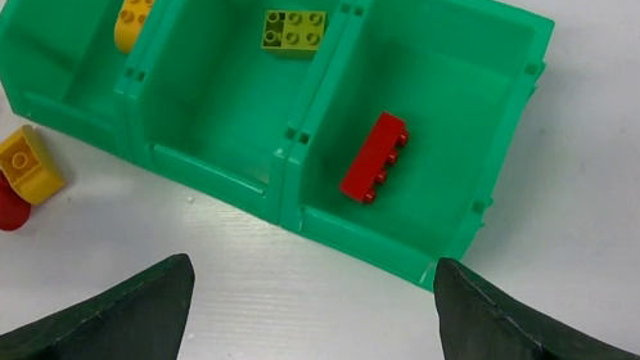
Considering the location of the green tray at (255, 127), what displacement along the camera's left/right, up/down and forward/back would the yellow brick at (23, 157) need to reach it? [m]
0.191 m right; 0.022 m up; 0.012 m back
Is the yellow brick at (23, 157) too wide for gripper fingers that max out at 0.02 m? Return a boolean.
true
